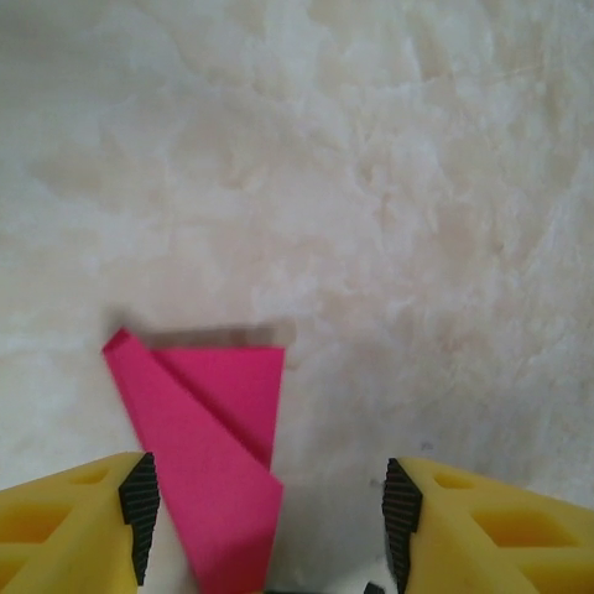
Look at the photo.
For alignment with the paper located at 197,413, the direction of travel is left.
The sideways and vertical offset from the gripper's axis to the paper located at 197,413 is 0.030 meters left and 0.057 meters down.
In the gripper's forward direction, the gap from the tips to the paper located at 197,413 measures 0.089 meters.
